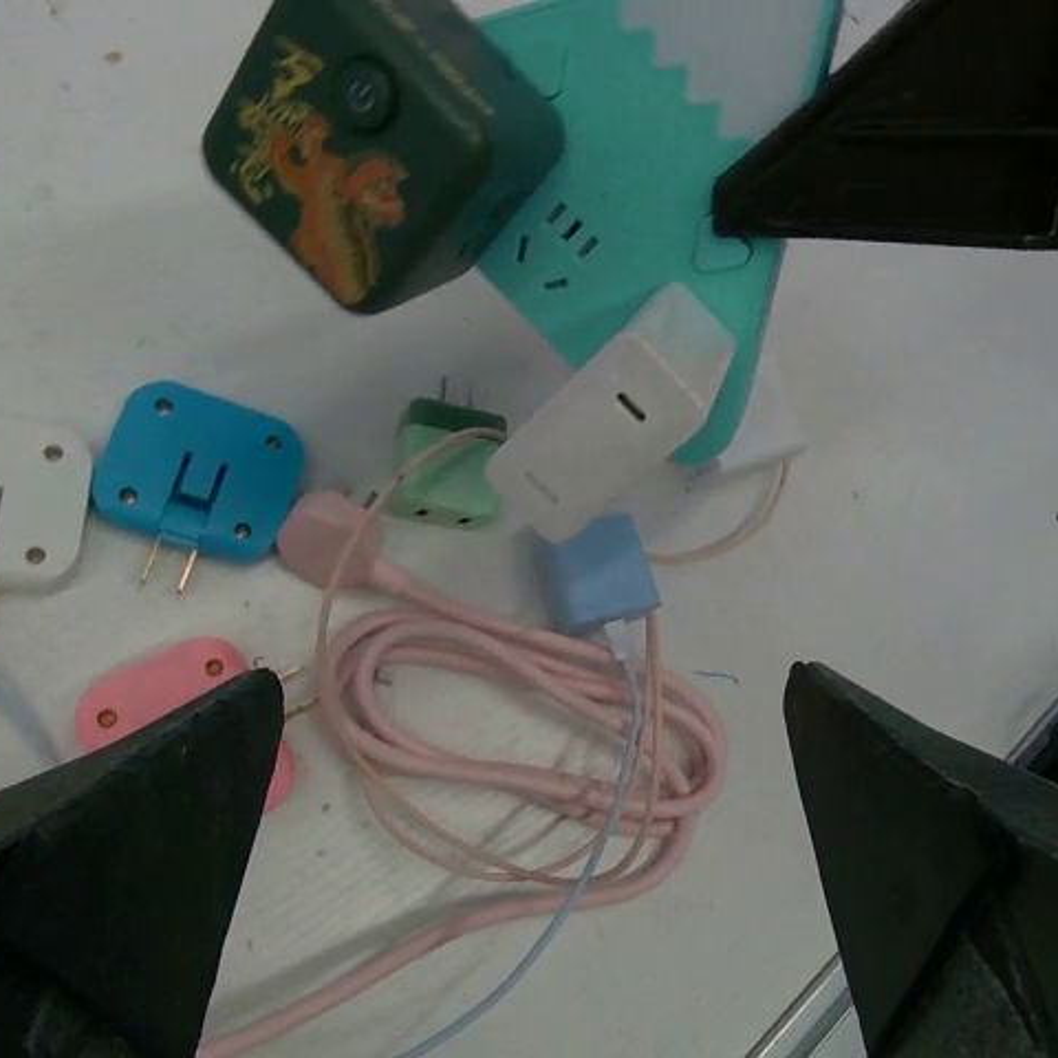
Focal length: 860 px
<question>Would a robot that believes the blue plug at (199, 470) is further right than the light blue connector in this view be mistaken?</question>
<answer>yes</answer>
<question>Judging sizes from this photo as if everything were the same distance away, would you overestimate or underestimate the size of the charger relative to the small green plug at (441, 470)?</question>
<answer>overestimate</answer>
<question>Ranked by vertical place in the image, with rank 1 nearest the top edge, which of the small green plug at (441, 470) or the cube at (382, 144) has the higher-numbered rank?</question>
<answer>the small green plug</answer>
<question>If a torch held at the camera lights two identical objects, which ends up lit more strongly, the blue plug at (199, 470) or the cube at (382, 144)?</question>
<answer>the cube</answer>
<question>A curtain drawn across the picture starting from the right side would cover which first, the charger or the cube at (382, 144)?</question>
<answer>the charger</answer>
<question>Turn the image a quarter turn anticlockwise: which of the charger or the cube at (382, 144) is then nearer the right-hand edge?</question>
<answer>the charger</answer>
